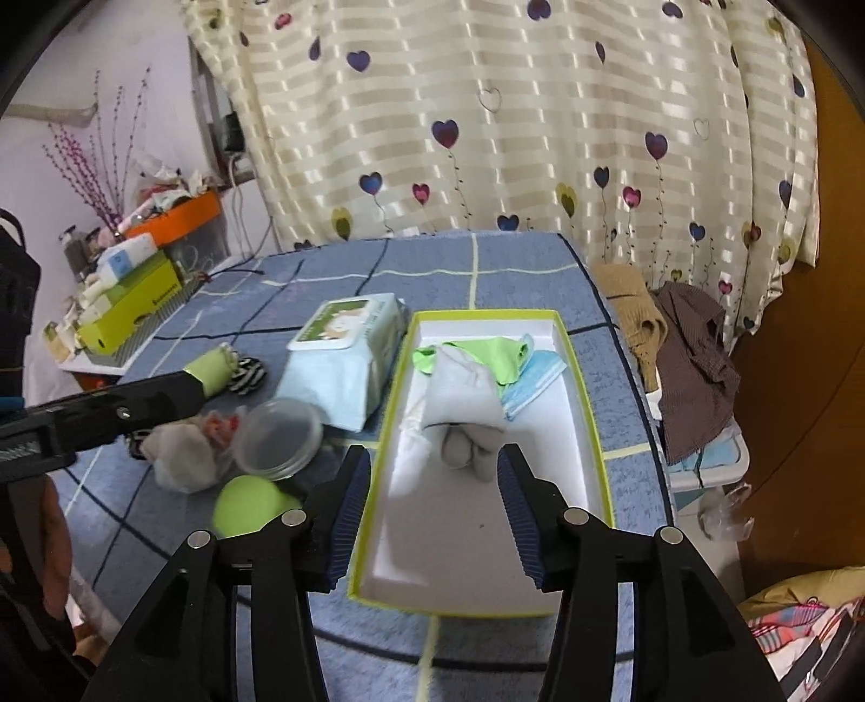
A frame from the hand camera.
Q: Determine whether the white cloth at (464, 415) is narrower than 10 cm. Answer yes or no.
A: Yes.
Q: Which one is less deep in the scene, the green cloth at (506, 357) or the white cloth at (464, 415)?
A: It's the white cloth.
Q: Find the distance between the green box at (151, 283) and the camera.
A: 56.0 cm.
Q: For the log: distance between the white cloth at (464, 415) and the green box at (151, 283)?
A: Just about 79.8 cm.
